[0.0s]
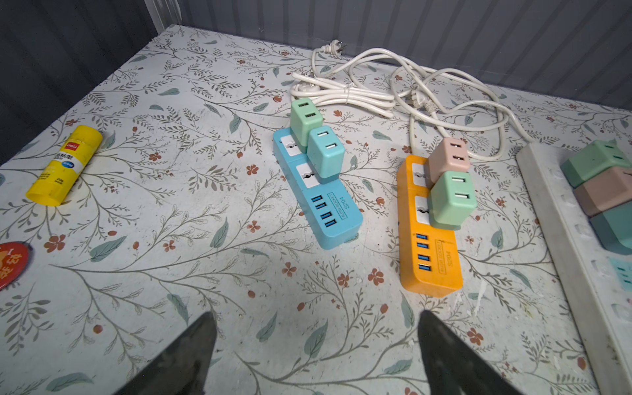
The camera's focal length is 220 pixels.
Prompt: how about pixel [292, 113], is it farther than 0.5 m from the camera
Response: no

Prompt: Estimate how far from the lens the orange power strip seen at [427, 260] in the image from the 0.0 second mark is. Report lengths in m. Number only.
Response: 0.222

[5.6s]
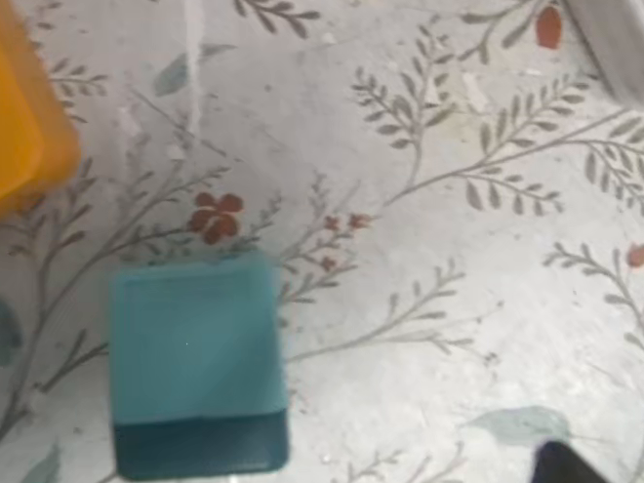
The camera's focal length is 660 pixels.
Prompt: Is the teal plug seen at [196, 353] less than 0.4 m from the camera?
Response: yes

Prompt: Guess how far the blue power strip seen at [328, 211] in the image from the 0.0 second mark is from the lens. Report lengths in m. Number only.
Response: 0.240

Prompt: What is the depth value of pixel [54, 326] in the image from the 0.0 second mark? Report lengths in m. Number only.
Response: 0.190

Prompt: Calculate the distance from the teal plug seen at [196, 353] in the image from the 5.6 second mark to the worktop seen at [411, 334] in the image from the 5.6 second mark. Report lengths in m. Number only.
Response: 0.060

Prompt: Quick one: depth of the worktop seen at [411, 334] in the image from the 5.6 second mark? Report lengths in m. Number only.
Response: 0.186

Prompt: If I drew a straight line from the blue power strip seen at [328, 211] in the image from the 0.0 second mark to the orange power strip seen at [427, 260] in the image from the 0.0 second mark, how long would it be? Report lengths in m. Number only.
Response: 0.109

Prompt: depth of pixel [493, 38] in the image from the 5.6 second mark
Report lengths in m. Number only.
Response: 0.180

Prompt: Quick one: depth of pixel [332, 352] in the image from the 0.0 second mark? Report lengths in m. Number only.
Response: 0.199

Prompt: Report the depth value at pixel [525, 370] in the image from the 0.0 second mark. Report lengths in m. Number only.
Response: 0.206

